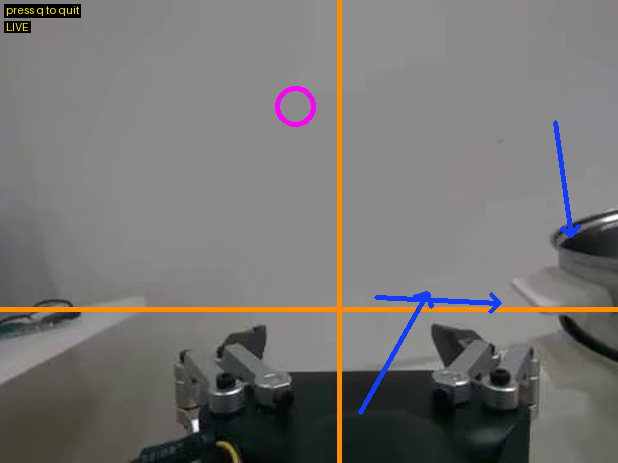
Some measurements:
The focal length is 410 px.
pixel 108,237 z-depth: 74.1 cm
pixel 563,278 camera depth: 31.1 cm
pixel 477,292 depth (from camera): 64.3 cm
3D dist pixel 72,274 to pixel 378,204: 56.1 cm
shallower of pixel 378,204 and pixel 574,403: Pixel 574,403
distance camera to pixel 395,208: 64.8 cm
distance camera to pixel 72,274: 76.2 cm
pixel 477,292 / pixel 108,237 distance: 63.3 cm
